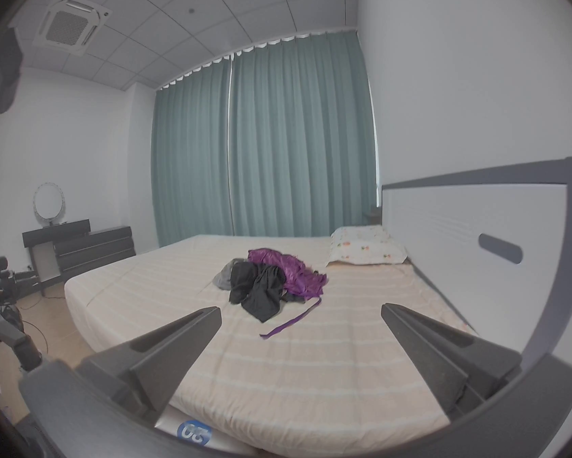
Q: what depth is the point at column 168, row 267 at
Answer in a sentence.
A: The point at column 168, row 267 appears at a camera distance of 3 feet.
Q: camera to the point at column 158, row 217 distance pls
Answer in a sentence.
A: The range from the camera to the point at column 158, row 217 is 9 feet.
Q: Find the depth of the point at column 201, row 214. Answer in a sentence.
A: From the look of it, the point at column 201, row 214 is 8 feet from the camera.
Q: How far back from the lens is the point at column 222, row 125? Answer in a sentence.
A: The estimated depth of the point at column 222, row 125 from the camera is 7 feet.
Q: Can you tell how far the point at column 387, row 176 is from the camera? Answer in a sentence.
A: The depth of the point at column 387, row 176 is 4 feet.
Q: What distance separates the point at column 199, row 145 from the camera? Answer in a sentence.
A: The camera's distance to the point at column 199, row 145 comes out to 7 feet.
